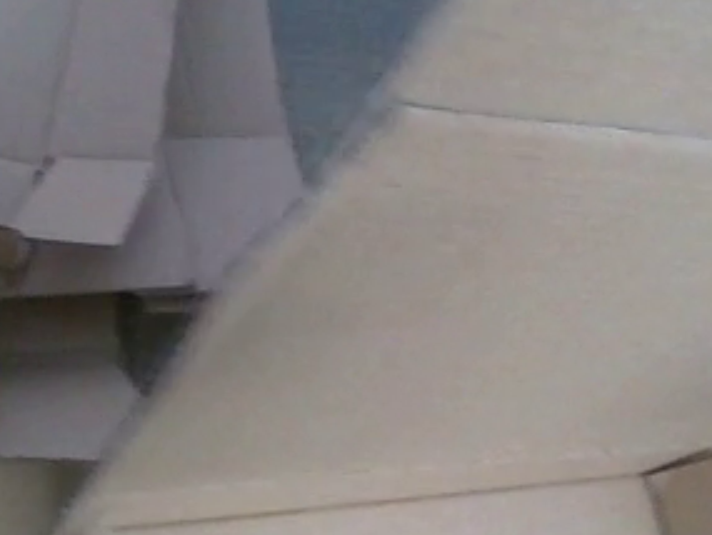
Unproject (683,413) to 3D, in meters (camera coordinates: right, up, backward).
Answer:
(0.090, -0.040, -0.272)

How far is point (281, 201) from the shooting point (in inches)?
11.18

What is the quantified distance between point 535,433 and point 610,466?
62 millimetres

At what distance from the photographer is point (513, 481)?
29.4 cm

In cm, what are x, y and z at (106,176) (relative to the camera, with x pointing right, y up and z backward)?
(-6.4, 2.3, -24.8)

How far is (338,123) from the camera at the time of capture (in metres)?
0.33

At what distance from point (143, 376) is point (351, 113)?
11.8 cm

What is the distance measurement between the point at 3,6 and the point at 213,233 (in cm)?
8.5

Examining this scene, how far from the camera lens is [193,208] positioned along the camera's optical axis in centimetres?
27.2

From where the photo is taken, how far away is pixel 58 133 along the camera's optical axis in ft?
0.84

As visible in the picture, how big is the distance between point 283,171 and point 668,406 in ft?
0.42

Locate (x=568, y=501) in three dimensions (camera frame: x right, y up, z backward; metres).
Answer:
(0.067, -0.074, -0.311)

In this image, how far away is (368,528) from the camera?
27.8cm

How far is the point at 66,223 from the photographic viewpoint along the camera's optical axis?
0.23 m

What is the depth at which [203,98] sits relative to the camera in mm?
297

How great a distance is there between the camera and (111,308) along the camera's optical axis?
0.857 ft
